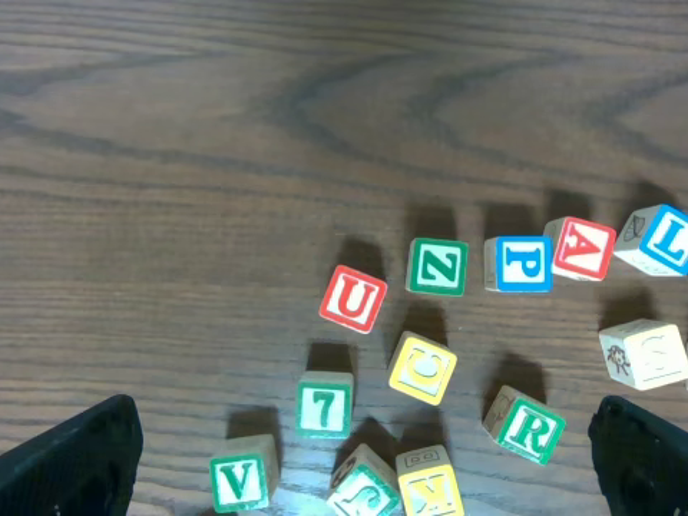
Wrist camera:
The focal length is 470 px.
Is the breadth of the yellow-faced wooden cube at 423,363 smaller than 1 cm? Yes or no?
No
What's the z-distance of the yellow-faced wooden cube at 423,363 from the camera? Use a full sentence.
The distance from the camera to the yellow-faced wooden cube at 423,363 is 25.4 cm.
